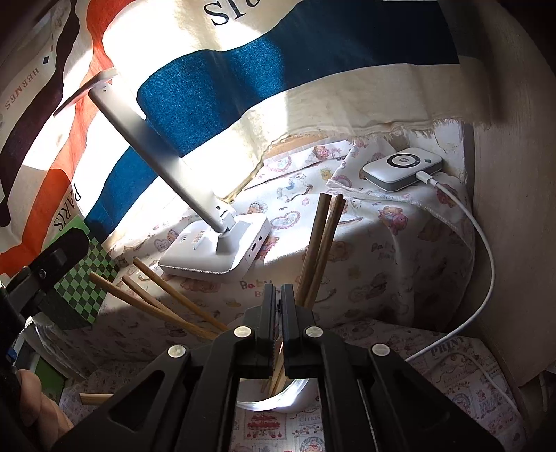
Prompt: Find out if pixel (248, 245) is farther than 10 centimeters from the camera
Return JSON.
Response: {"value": true}

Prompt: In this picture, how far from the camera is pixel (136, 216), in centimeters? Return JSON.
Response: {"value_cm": 27.9}

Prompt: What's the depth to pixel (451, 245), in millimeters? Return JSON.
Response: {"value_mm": 202}

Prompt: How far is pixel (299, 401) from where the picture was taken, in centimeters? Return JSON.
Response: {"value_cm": 16.0}

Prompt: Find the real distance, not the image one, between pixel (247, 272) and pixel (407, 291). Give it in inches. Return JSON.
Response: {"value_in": 6.9}

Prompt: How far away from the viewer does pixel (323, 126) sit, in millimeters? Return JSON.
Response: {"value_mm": 174}

